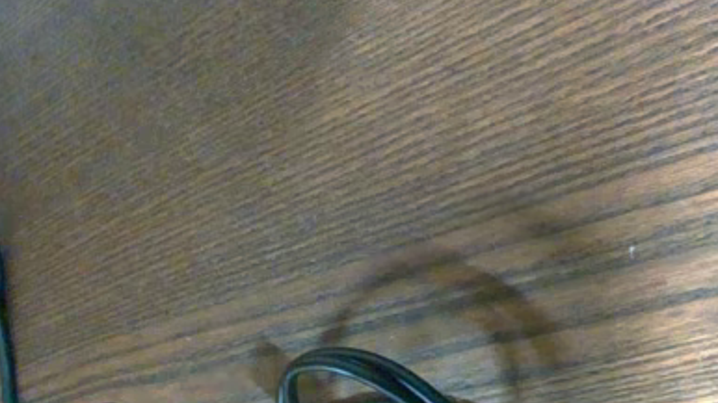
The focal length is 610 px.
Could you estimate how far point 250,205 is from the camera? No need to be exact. 17 centimeters
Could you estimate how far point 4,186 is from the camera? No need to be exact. 22 centimeters
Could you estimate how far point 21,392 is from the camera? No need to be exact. 22 centimeters
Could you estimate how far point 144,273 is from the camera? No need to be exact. 19 centimeters
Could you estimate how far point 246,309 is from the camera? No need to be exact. 17 centimeters
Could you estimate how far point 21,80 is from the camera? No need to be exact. 21 centimeters
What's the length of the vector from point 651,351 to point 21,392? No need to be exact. 21 centimeters
